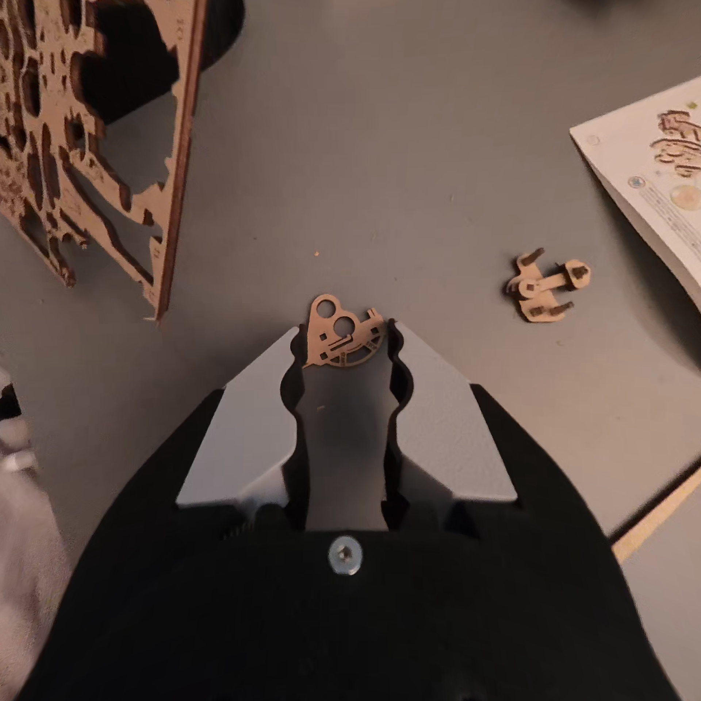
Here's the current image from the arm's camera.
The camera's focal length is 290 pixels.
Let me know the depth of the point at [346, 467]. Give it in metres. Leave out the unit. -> 0.148
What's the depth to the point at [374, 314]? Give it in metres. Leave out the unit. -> 0.155
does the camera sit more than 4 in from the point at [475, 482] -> No.
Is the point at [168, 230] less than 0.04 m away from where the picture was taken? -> No.
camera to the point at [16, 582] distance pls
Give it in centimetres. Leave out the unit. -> 17.2
